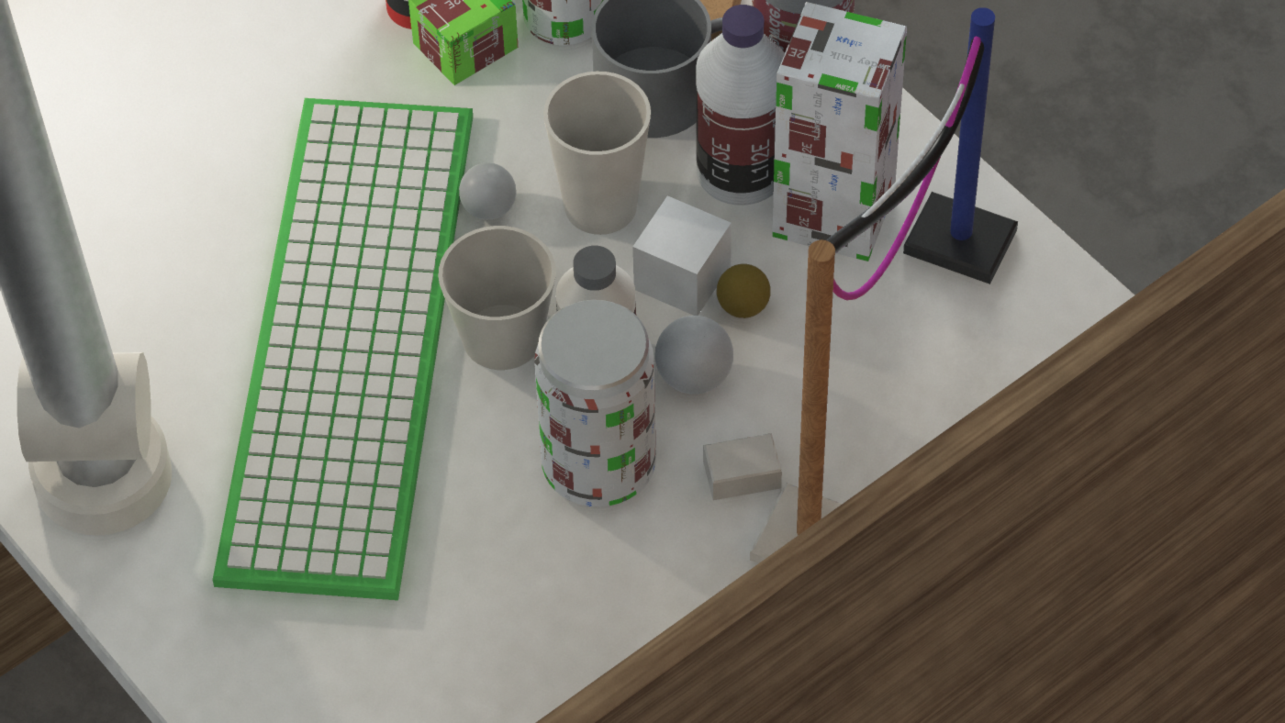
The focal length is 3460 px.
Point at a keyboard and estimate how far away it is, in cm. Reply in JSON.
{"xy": [345, 352], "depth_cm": 252.0}
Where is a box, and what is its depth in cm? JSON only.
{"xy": [836, 125], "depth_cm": 245.9}
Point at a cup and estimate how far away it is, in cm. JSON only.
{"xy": [498, 294], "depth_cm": 254.6}
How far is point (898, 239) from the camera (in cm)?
236.7
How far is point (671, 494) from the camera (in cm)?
246.2
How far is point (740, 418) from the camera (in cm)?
249.8
